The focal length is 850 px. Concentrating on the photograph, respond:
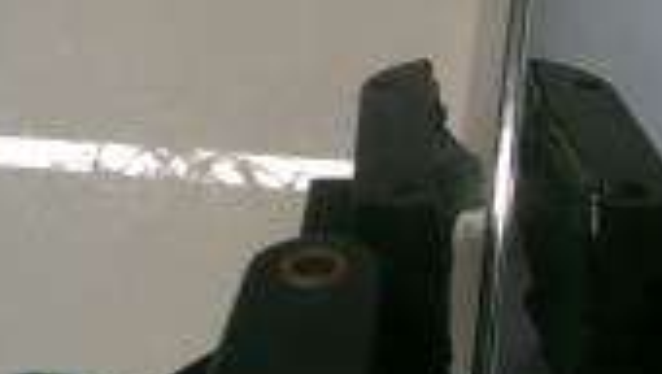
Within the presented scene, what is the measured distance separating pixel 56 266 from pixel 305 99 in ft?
0.155

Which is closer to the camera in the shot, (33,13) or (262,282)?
(262,282)

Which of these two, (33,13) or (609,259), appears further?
(33,13)

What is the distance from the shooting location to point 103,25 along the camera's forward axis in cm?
14.4

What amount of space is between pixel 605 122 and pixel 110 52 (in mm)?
87

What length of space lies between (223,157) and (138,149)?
0.015m

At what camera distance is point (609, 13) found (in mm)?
126

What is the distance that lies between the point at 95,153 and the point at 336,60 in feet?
0.132

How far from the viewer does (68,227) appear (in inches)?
5.34

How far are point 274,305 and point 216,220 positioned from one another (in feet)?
0.189

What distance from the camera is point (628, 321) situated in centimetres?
7.5

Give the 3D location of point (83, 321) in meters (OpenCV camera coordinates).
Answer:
(-0.034, 0.018, 0.124)

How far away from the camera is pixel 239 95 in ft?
0.426

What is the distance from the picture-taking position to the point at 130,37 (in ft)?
0.464

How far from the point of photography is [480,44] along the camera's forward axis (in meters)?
0.114

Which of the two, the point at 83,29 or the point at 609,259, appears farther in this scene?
the point at 83,29

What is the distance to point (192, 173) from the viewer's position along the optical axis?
127 mm

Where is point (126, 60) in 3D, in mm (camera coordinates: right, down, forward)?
(-33, -21, 140)

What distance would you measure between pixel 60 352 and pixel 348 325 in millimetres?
71

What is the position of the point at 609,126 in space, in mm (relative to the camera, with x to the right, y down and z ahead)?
(28, -6, 83)

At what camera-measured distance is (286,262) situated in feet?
0.236
